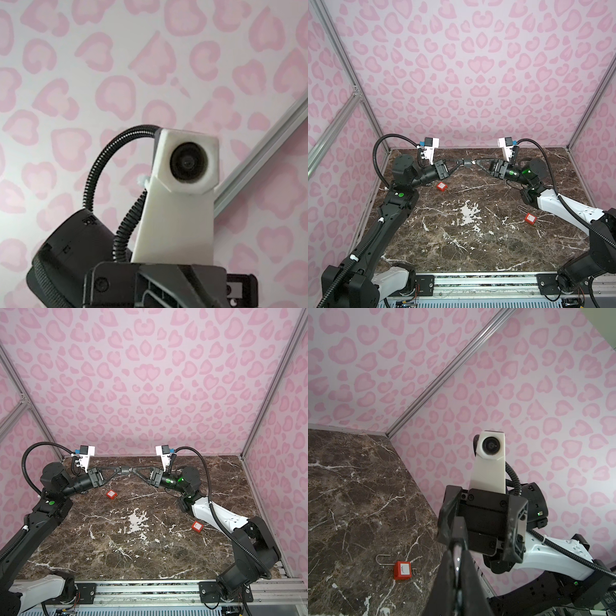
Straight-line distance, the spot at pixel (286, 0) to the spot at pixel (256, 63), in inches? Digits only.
4.0
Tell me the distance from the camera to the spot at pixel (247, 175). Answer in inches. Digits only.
24.9
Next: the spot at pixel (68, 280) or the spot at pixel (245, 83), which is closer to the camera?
spot at pixel (68, 280)
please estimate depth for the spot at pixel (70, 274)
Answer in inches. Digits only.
11.3
